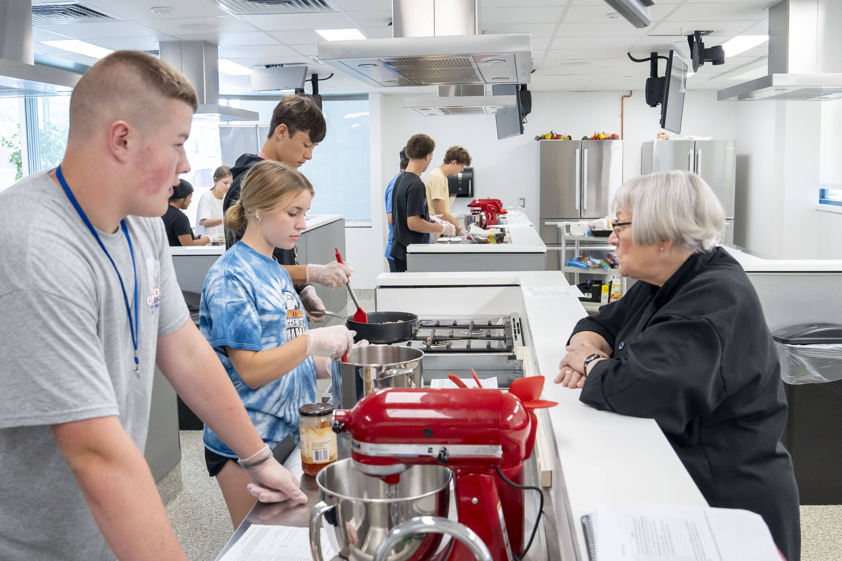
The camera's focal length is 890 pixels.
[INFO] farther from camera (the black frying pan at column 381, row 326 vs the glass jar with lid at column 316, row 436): the black frying pan
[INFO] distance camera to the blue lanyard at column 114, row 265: 1.6m
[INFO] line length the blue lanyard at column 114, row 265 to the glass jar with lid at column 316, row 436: 0.6m
